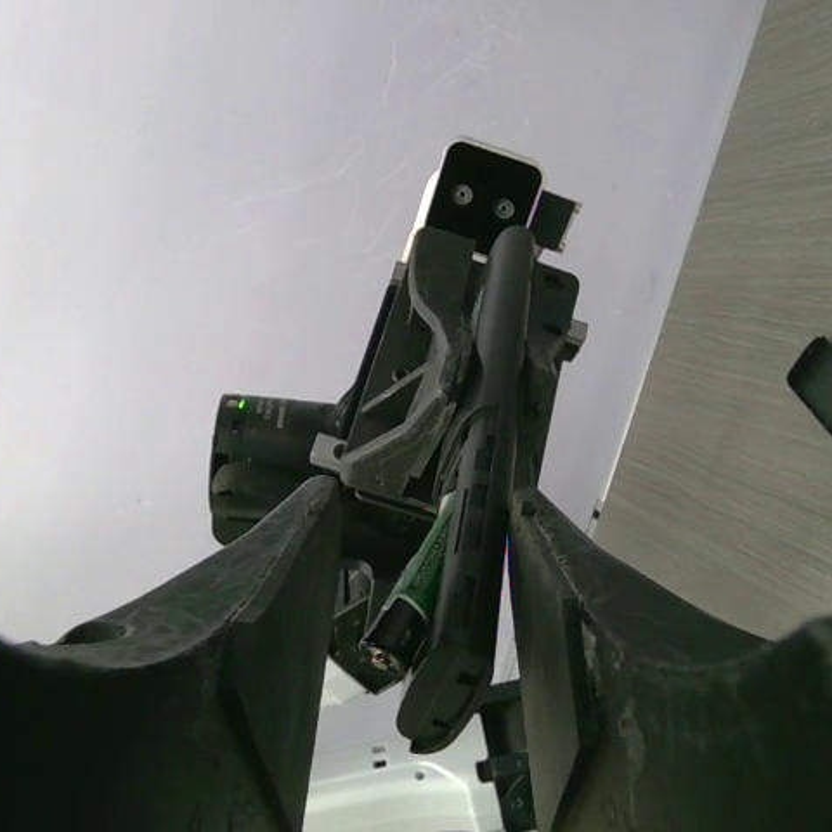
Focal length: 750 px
> How should the gripper move laterally to line up with the remote near (493,435): to the right or to the left?
a) left b) right
b)
> vertically in the picture, does the remote near (493,435) go down or up to reach the green battery near (435,562)?
a) up b) down
b)
